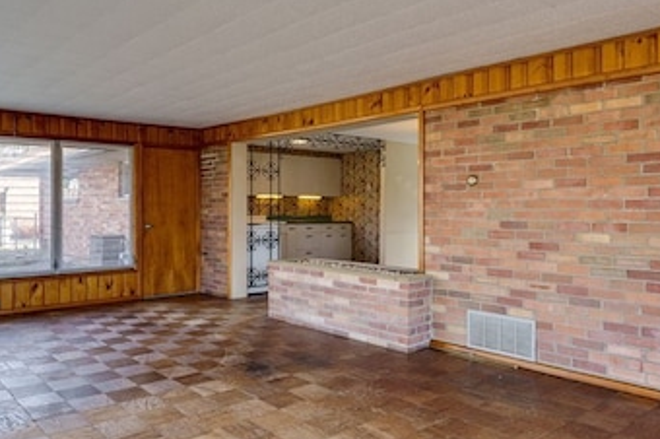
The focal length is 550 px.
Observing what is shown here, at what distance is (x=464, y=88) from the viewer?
4.81m

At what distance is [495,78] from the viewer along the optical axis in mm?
4616

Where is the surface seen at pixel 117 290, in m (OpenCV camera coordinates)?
(-2.87, 0.94, 7.29)

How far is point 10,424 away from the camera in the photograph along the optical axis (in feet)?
10.4

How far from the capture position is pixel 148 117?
274 inches

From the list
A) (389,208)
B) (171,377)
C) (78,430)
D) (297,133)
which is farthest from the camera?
(389,208)

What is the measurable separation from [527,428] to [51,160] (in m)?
6.15

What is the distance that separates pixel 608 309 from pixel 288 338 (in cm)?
273

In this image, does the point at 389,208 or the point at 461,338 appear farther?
the point at 389,208

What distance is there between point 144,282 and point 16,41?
4376mm

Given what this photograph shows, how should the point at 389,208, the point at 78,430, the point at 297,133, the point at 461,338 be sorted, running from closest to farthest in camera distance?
the point at 78,430, the point at 461,338, the point at 297,133, the point at 389,208

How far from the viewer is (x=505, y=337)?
461 cm

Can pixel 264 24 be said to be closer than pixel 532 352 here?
Yes

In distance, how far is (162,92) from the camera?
5.46 meters

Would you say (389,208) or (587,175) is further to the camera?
(389,208)

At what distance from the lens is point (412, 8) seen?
10.8 ft

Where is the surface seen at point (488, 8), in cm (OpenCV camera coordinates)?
(92, -125, 330)

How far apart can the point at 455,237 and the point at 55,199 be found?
16.3 feet

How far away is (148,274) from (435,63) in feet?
16.4

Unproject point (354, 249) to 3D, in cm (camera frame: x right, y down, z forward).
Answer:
(44, 57, 1087)

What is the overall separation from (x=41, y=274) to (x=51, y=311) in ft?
1.58

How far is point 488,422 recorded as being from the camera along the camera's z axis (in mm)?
3372

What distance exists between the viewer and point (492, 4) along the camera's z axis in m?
3.24
